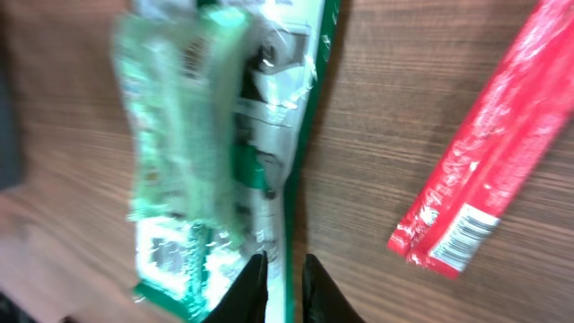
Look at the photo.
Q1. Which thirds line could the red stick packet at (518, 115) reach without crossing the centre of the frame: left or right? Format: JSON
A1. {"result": "right"}

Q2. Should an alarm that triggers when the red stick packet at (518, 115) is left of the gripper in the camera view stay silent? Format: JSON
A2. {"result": "yes"}

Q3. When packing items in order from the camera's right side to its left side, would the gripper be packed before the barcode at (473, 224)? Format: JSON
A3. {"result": "no"}

